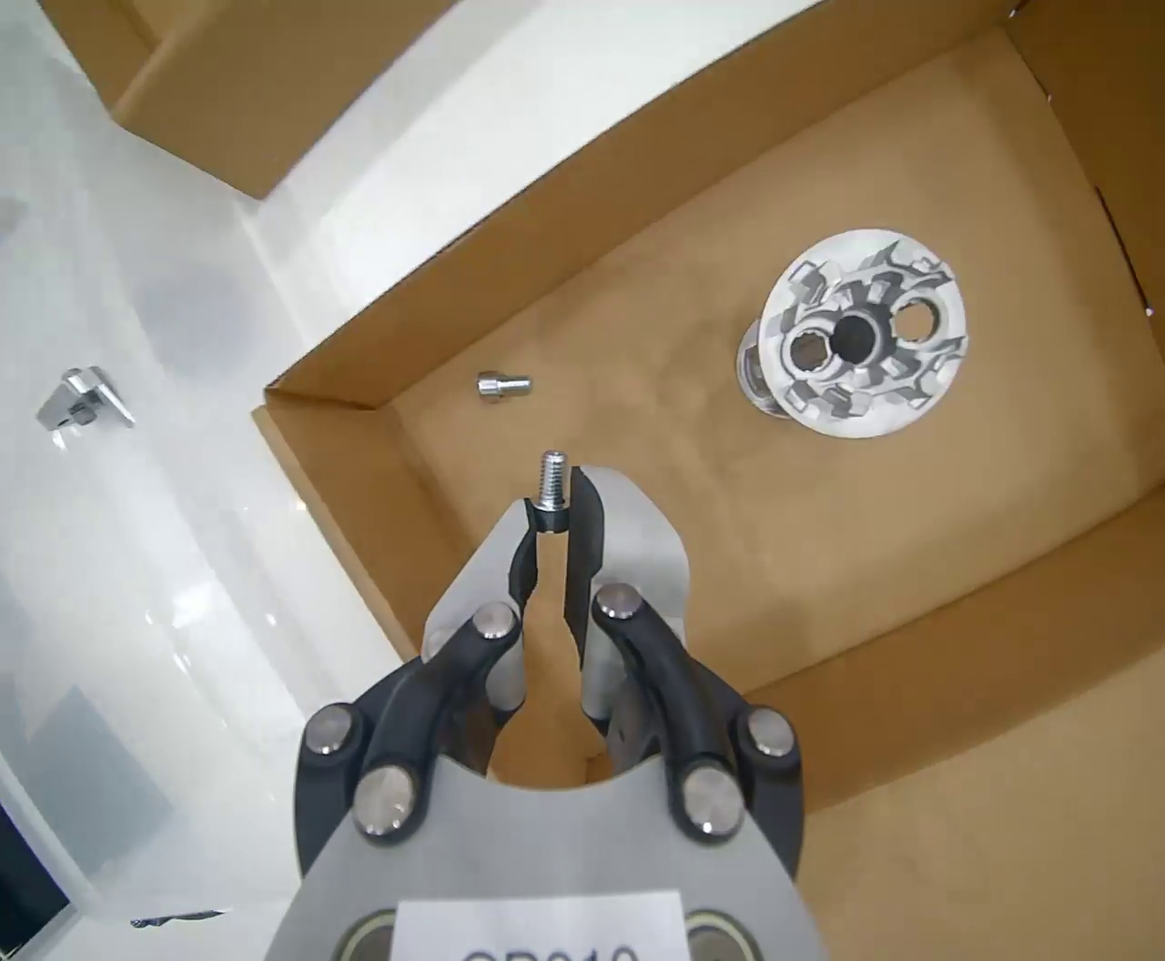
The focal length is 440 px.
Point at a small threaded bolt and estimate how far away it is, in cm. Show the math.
Location: (552, 485)
Edges: (550, 511), (551, 451)
Apparent size = √((551 − 550)² + (511 − 451)²) = 60 px
Physical size ≈ 1.7 cm
Depth = focal length × physical size / apparent size = 440 × 1.7 / 60 = 12.5 cm
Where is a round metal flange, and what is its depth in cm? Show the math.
Location: (831, 355)
Edges: (807, 426), (918, 243)
Apparent size = √((918 − 807)² + (426 − 243)²) = 214 px
Physical size ≈ 5.7 cm
Depth = focal length × physical size / apparent size = 440 × 5.7 / 214 = 11.7 cm
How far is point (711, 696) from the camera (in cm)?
7.1
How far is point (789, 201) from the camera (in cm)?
16.5
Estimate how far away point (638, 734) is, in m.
0.075
